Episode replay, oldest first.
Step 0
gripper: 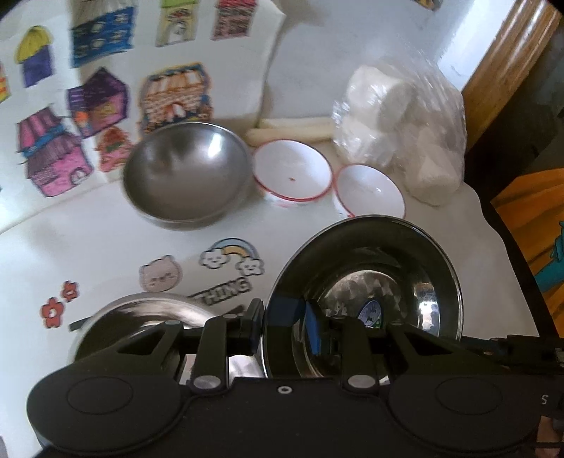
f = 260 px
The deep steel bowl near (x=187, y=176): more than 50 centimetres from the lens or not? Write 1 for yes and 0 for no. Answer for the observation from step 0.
0
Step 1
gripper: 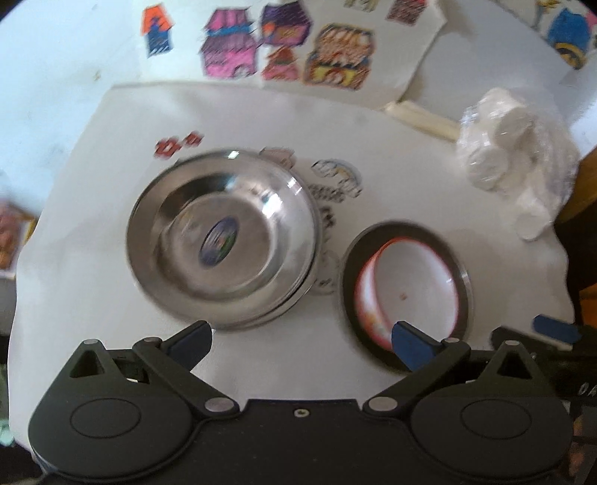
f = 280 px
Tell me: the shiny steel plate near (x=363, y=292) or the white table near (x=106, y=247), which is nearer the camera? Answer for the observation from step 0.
the shiny steel plate
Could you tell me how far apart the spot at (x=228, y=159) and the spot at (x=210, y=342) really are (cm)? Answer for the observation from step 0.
20.7 centimetres
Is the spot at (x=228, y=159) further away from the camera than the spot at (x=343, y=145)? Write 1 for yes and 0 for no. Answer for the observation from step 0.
0
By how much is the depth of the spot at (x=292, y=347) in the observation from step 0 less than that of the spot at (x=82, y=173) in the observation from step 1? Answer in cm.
10.5 centimetres
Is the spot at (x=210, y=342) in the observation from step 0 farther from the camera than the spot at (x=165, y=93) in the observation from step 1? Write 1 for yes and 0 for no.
0
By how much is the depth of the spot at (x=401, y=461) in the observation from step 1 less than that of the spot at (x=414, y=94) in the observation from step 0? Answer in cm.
18.9 centimetres
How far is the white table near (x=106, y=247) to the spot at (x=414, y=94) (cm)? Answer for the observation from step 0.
36.1 centimetres
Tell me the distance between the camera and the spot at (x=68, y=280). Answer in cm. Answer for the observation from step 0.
19.2 centimetres
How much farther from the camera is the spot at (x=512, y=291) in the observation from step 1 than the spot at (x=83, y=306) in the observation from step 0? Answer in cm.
10.1 centimetres
